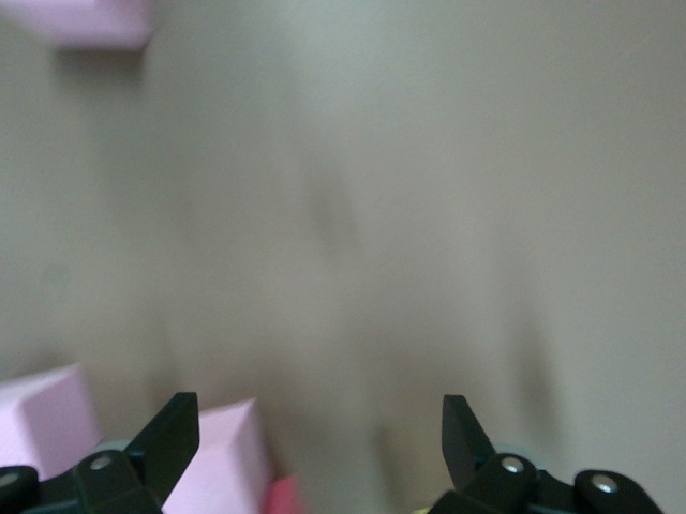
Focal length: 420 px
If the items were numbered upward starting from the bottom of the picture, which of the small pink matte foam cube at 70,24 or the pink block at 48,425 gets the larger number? the small pink matte foam cube
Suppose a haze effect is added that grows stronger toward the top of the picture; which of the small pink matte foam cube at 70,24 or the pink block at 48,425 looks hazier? the small pink matte foam cube
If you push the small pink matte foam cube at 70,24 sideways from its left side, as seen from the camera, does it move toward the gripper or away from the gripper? toward the gripper
